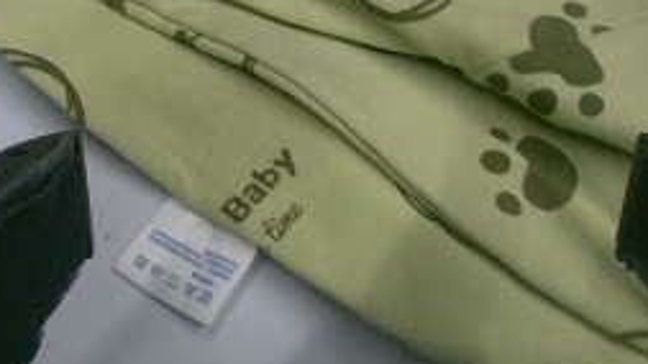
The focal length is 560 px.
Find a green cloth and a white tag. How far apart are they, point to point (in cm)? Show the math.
Green cloth: pixel (429, 101), depth ≈ 15.3 cm
White tag: pixel (185, 262), depth ≈ 12.4 cm
Difference in the image plane ≈ 7.1 cm
Depth difference = 15.3 - 12.4 = 2.9 cm
Straight-line distance = sqrt(difference in the image plane^2 + depth difference^2) = sqrt(7.1^2 + 2.9^2) = 7.7 cm
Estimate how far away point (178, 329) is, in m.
0.118
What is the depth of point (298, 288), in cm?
12.8
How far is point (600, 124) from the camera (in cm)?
13.5
